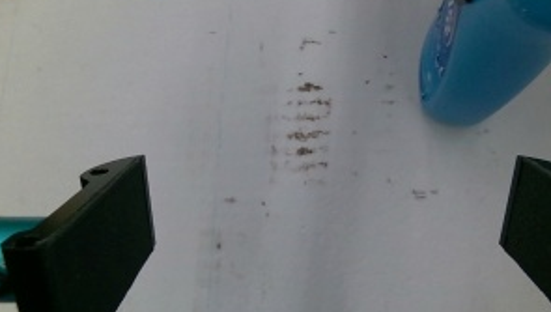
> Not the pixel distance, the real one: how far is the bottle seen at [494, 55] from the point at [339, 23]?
Roughly 13.7 centimetres.
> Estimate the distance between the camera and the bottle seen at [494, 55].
Roughly 16.4 centimetres.
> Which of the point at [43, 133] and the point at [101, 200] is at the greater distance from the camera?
The point at [43, 133].
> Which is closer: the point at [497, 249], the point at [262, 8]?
The point at [497, 249].
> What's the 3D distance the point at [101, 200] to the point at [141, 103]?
Roughly 23.2 centimetres.
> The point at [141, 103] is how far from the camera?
Roughly 30.0 centimetres.
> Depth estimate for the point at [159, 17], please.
Roughly 30.8 centimetres.
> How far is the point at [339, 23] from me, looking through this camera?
Roughly 28.3 centimetres.
